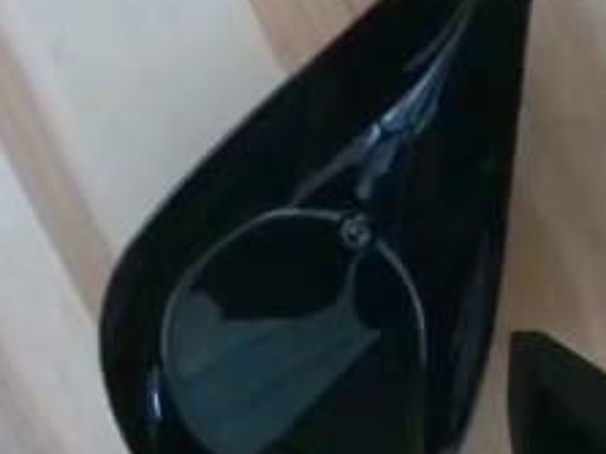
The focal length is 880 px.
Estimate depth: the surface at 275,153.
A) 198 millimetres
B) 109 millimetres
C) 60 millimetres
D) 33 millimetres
B) 109 millimetres
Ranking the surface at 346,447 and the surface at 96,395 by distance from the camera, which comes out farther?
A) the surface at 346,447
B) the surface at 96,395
B) the surface at 96,395
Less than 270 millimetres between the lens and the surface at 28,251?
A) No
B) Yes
B) Yes
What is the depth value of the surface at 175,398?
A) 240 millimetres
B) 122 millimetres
B) 122 millimetres
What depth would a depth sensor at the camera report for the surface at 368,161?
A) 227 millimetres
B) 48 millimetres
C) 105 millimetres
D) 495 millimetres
C) 105 millimetres
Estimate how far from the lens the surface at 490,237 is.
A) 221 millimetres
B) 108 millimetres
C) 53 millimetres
B) 108 millimetres
